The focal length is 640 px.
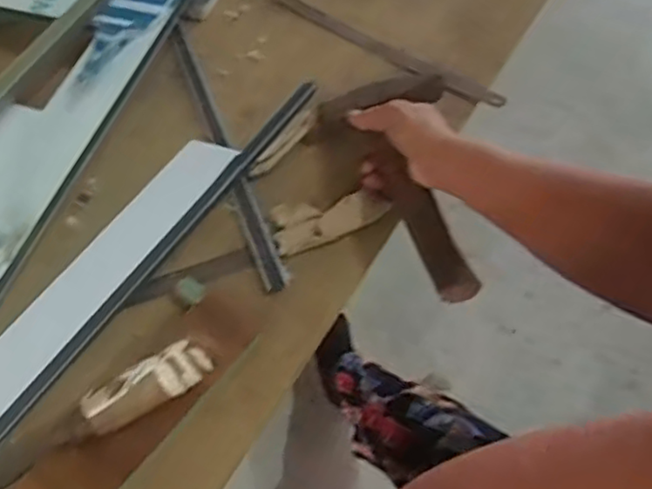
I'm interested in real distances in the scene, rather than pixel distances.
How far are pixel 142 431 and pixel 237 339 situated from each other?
0.110 meters

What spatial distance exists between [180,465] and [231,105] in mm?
382

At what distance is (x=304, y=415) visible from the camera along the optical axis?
42.48 inches

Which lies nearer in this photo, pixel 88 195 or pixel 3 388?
pixel 3 388

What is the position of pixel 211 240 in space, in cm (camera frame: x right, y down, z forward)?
(-10.8, -0.4, 58.4)

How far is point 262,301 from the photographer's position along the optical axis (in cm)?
55.2

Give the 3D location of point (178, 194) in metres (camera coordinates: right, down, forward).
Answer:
(-0.140, -0.047, 0.585)

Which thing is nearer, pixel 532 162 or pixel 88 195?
pixel 532 162

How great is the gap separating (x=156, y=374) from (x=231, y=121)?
32.2 centimetres

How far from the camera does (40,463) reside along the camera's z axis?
1.420 ft

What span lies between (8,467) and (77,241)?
0.661ft

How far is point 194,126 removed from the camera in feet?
2.135

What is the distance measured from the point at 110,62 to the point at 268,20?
0.744ft

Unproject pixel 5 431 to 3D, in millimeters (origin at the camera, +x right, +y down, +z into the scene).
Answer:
(-245, 144, 463)

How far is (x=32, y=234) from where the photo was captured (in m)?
0.530

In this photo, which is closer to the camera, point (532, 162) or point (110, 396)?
point (110, 396)

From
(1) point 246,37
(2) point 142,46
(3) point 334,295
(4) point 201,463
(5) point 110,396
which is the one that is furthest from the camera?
(1) point 246,37

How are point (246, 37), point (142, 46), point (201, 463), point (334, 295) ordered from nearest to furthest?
1. point (201, 463)
2. point (334, 295)
3. point (142, 46)
4. point (246, 37)

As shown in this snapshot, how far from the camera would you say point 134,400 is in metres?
0.443

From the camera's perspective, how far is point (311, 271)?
1.893ft

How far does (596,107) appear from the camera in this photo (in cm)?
158.3

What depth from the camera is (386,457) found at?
82.2cm

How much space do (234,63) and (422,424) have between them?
46.6 centimetres
